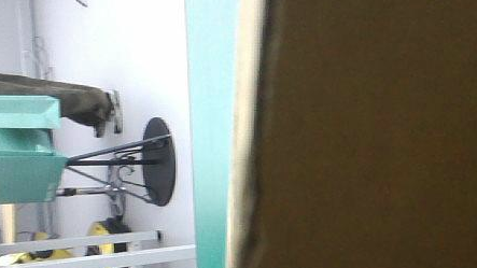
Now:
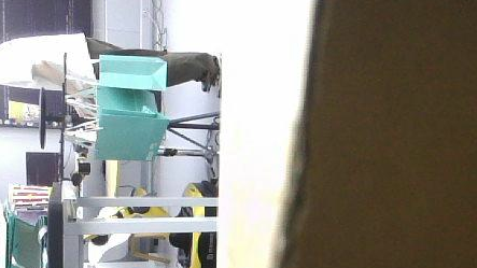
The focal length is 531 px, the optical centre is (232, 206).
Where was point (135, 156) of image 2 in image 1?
[32, 198]
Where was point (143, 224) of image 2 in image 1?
[50, 266]
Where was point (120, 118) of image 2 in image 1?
[13, 159]
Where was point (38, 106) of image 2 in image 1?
out of view
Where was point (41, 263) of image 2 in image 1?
out of view
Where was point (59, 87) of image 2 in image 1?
out of view
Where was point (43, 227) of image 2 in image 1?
out of view
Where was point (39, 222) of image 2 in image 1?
out of view
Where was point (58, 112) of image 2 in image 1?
out of view
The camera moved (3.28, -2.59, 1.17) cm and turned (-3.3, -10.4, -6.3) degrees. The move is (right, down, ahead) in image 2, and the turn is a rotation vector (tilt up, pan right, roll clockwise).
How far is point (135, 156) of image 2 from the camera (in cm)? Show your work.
Same point in image 1: (32, 198)
Lens distortion: small
Without the rotation = (32, 198) rotated by (3.3, 10.4, 6.3) degrees = (139, 153)
Parallax in x = 139 - 135 = 4 px, too small to triangulate
Depth: about 331.3 cm
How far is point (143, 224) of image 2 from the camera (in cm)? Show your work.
Same point in image 1: (50, 266)
Lens distortion: small
Without the rotation = (50, 266) rotated by (3.3, 10.4, 6.3) degrees = (149, 219)
Parallax in x = 149 - 143 = 6 px, too small to triangulate
Depth: about 210.9 cm
